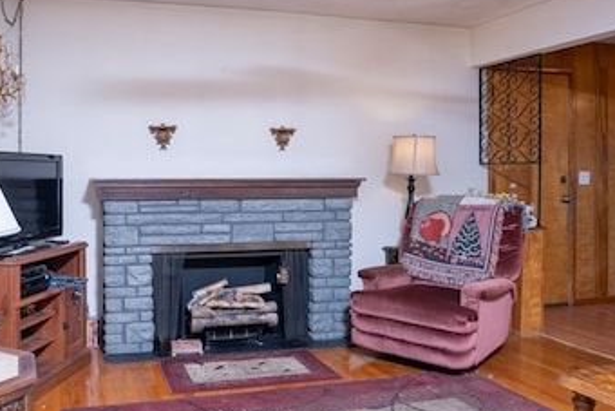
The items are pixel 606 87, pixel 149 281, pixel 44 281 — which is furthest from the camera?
pixel 606 87

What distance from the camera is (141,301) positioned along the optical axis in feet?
12.4

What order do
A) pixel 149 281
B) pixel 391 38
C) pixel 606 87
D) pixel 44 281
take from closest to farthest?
pixel 44 281 < pixel 149 281 < pixel 391 38 < pixel 606 87

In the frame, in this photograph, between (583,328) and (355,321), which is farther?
(583,328)

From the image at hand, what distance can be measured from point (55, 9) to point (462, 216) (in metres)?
3.19

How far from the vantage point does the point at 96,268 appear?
3967 mm

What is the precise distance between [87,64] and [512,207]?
3.09m

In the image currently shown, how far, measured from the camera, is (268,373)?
11.8ft

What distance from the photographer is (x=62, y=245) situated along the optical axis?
350cm

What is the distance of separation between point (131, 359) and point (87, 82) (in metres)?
1.95

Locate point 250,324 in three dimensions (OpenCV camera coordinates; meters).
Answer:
(-0.43, 0.87, 4.22)

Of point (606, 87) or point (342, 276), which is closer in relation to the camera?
point (342, 276)

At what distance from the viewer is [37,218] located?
3.39 m

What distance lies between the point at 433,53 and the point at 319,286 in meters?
2.25

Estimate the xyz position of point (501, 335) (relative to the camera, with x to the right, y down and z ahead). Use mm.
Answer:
(1254, 856, 4079)

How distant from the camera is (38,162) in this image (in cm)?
338

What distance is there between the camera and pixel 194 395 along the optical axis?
3.17 metres

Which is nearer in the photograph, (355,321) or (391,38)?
(355,321)

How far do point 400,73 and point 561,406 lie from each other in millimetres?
2766

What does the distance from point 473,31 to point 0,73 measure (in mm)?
3834

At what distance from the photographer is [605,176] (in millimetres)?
5824

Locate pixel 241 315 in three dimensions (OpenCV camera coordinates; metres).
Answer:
(-0.48, 0.79, 4.11)
